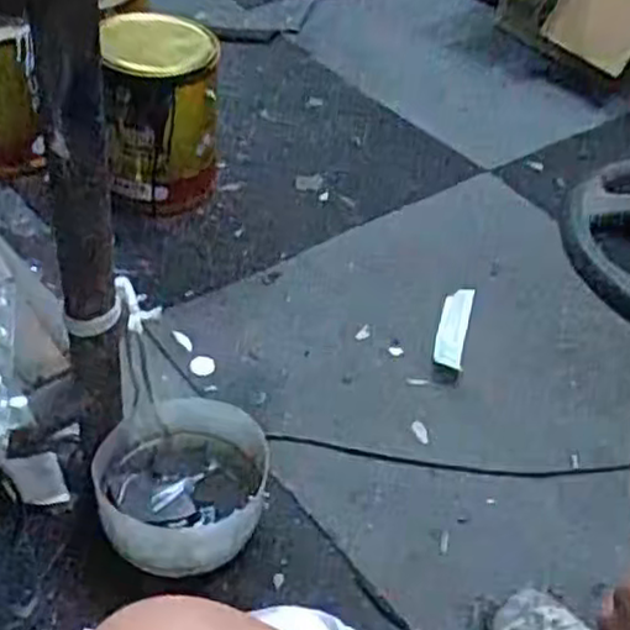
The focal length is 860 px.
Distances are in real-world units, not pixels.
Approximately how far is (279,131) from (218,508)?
675 millimetres

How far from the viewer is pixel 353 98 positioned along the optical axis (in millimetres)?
1352

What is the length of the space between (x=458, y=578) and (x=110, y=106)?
65.1 cm

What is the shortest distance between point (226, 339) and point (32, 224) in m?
0.325

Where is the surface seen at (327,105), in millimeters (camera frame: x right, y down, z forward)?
(19, -318, 1339)

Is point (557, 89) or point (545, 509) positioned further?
point (557, 89)

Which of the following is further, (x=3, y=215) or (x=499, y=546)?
(x=3, y=215)

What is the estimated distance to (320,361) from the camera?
999 millimetres

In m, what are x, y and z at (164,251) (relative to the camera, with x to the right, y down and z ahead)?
(-0.186, -0.078, 1.067)

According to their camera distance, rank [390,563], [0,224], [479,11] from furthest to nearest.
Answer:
[479,11] → [0,224] → [390,563]

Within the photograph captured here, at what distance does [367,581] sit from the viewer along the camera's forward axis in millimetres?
799

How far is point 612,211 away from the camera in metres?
1.240

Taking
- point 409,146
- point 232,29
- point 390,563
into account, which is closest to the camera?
point 390,563

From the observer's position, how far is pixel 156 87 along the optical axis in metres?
1.011

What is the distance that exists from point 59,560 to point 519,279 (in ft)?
2.314

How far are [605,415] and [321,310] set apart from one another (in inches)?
13.72

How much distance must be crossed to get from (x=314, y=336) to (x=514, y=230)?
0.402 metres

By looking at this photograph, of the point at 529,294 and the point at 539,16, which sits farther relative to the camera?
the point at 539,16

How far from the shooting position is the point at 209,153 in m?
1.150

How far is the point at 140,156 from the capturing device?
3.502 ft

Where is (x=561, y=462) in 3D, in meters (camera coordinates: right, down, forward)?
(0.266, 0.160, 0.936)

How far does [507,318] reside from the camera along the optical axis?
1.128 meters

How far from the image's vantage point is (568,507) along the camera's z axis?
0.897 meters
